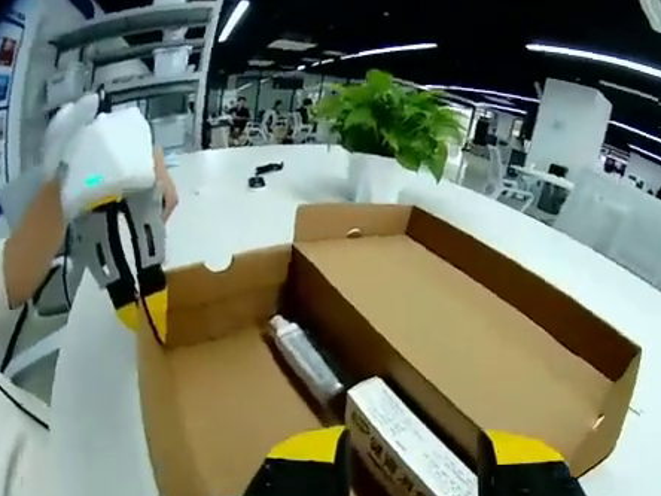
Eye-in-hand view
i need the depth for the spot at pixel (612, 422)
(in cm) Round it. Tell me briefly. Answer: About 10cm from the camera.
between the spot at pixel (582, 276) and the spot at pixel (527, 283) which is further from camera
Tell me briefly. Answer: The spot at pixel (582, 276) is farther.
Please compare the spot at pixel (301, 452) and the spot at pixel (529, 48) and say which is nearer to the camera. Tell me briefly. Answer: Looks like the spot at pixel (301, 452).
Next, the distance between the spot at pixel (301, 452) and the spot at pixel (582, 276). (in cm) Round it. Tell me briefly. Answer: It comes to 69cm.
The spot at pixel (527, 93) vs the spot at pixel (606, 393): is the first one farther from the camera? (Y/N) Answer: Y
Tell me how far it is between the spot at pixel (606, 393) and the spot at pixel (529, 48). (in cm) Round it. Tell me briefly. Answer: They're about 460cm apart.
